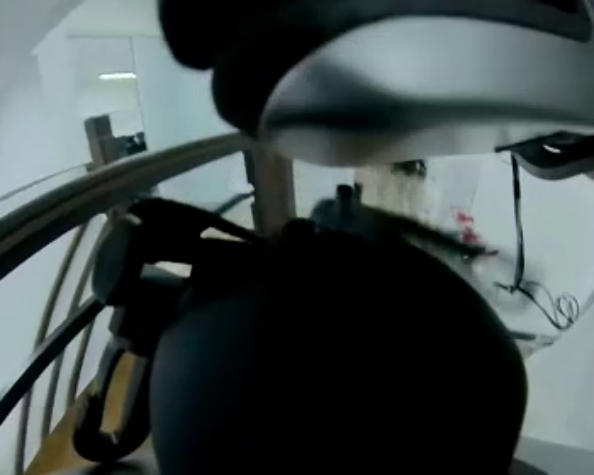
Operator: Compute the depth of the spot at [280, 214] in camera coordinates.
Robot: Roughly 1.32 metres from the viewpoint.
Operator: Camera distance of the spot at [187, 90]?
Robot: Roughly 3.13 metres.
Operator: What's the as-the-crow-flies distance from the spot at [192, 111] to the spot at [187, 90]?
Robot: Approximately 0.27 metres.
Operator: What distance separates the spot at [192, 111] from the camera?
Robot: About 3.21 metres.
Operator: Checking: how far is the spot at [197, 180] from my camera right now?
Robot: Close to 3.47 metres.
Operator: between the spot at [111, 195] and the spot at [167, 94] which is further from camera
Robot: It would be the spot at [167, 94].
Operator: What's the depth to the spot at [146, 126]?
Robot: Around 3.13 metres.
